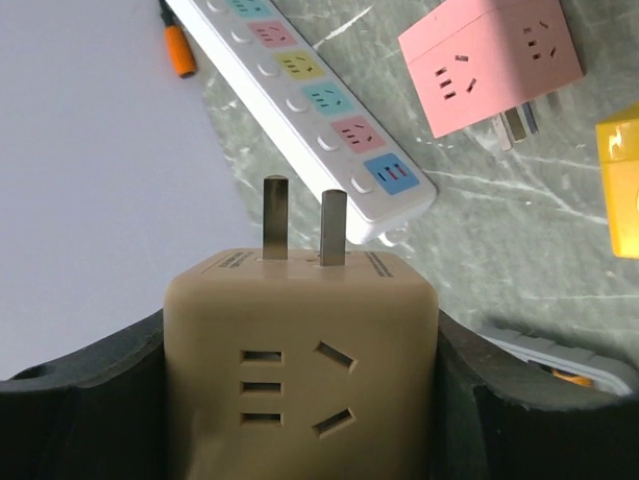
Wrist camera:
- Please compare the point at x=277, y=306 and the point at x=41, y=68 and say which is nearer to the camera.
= point at x=277, y=306
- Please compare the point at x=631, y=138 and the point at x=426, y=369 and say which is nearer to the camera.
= point at x=426, y=369
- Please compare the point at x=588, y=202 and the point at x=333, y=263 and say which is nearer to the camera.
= point at x=333, y=263
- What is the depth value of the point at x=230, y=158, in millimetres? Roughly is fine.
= 638
